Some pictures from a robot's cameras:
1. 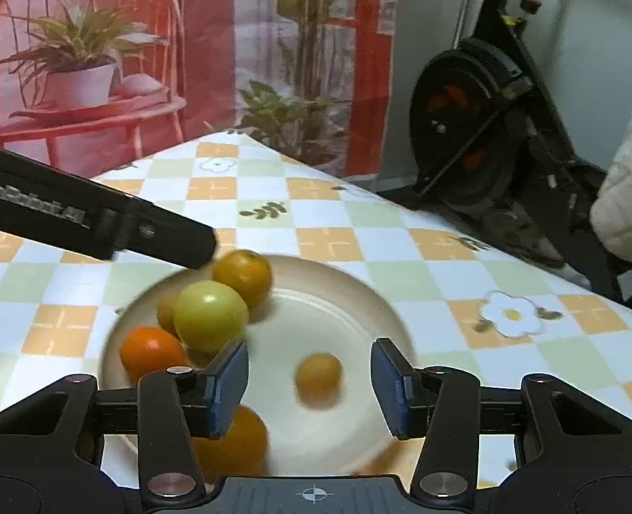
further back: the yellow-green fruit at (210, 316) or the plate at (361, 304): The plate
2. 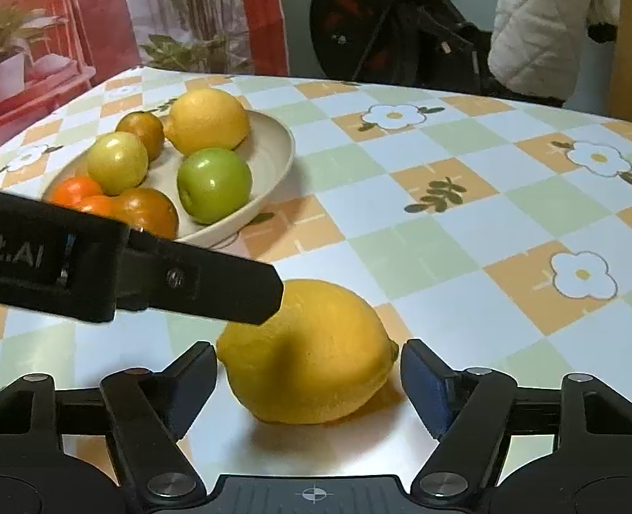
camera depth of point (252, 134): 14.1 inches
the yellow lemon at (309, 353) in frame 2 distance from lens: 5.4 inches
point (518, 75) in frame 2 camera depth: 26.9 inches
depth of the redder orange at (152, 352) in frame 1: 10.2 inches
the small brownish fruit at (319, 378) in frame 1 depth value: 10.4 inches
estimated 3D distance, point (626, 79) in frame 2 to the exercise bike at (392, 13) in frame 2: 30.5 inches
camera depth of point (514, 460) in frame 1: 9.5 inches
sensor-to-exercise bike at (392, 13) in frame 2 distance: 42.5 inches
